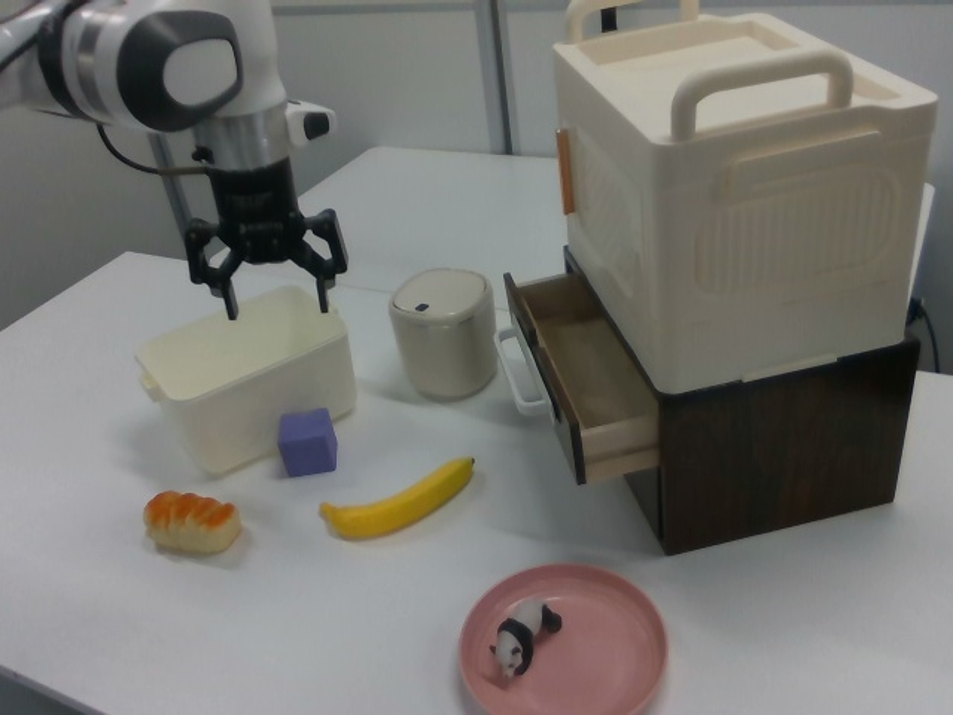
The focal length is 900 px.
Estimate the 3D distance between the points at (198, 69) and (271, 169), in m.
0.14
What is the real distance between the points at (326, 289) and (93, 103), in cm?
28.4
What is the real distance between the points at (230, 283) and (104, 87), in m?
0.27
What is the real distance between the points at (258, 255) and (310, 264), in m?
0.05
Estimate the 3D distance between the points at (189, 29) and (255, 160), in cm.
13.4
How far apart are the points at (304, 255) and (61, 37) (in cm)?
28.0
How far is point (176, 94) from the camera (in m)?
0.69
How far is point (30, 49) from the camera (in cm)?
70.5
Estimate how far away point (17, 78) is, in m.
0.71
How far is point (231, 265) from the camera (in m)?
0.87
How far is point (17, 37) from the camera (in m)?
0.70
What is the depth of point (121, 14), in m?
0.68
